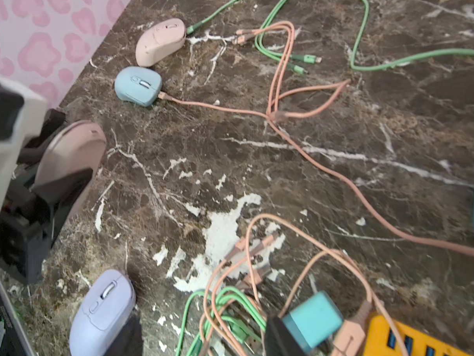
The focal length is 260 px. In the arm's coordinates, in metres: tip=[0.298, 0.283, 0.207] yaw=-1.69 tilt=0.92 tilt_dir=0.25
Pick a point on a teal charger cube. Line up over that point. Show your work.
Teal charger cube: at (311, 321)
Spot straight below the gripper: (289, 277)
Error right in the image ≈ 0.021 m
Error up in the image ≈ -0.029 m
Image right, in the arm's axes = (cos(yaw), sin(yaw)) = (cos(-1.69), sin(-1.69)) = (-0.119, -0.993)
Image up, in the arm's axes = (-sin(yaw), cos(yaw)) = (0.993, -0.119)
Move = error right * image right + error up * image up = 0.021 * (-0.119, -0.993) + (-0.029) * (0.993, -0.119) = (-0.031, -0.017) m
Goal = tip + move = (0.298, 0.283) + (-0.031, -0.017) = (0.267, 0.266) m
Distance to move = sqrt((-0.031)^2 + (-0.017)^2) = 0.035 m
Lined up already (within 0.02 m)? 0.035 >= 0.02, so no
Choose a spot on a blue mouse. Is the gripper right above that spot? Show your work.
Blue mouse: at (137, 80)
Spot straight below the gripper: (289, 277)
Error right in the image ≈ -0.210 m
Error up in the image ≈ 0.276 m
Image right, in the arm's axes = (cos(yaw), sin(yaw)) = (cos(-1.69), sin(-1.69)) = (-0.119, -0.993)
Image up, in the arm's axes = (-sin(yaw), cos(yaw)) = (0.993, -0.119)
Move = error right * image right + error up * image up = -0.210 * (-0.119, -0.993) + 0.276 * (0.993, -0.119) = (0.299, 0.176) m
Goal = tip + move = (0.298, 0.283) + (0.299, 0.176) = (0.597, 0.459) m
Distance to move = sqrt(0.299^2 + 0.176^2) = 0.347 m
Lined up (within 0.02 m)? 0.347 >= 0.02, so no
